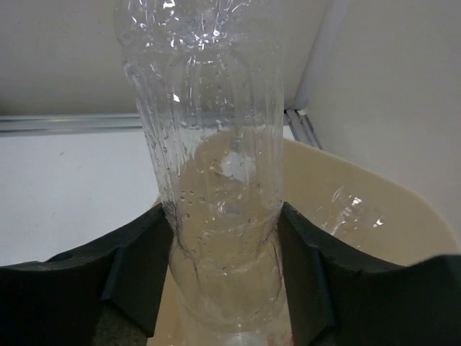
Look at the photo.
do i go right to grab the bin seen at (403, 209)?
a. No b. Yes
b.
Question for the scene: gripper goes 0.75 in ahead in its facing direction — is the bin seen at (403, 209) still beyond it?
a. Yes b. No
a.
